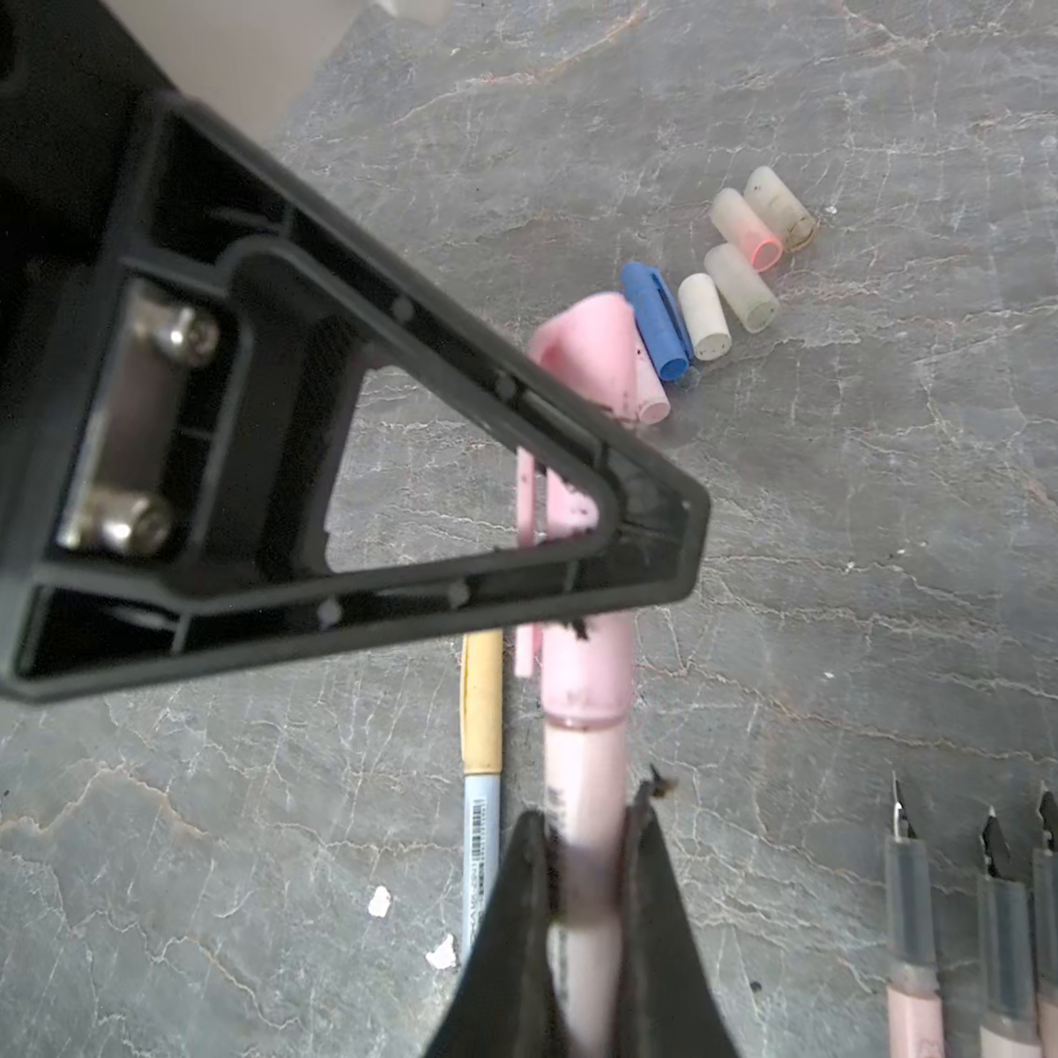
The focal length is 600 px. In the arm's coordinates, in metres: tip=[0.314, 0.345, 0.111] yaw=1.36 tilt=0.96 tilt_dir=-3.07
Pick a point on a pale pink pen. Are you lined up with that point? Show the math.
Pale pink pen: at (581, 786)
Spot straight below the gripper: (701, 838)
Error right in the picture ~ 0.005 m (as if seen from straight overhead; perspective puts the point's pixel left of the landing spot)
Error up in the picture ~ 0.009 m
Picture right, in the arm's axes = (cos(yaw), sin(yaw)) = (cos(1.36), sin(1.36)) = (0.209, 0.978)
Picture up, in the arm's axes = (-sin(yaw), cos(yaw)) = (-0.978, 0.209)
Move = error right * picture right + error up * picture up = 0.005 * (0.209, 0.978) + 0.009 * (-0.978, 0.209) = (-0.008, 0.007) m
New position = tip + move = (0.314, 0.345) + (-0.008, 0.007) = (0.306, 0.352) m
Distance to move = sqrt((-0.008)**2 + 0.007**2) = 0.011 m
Lined up (within 0.02 m)? 0.011 < 0.02, so yes
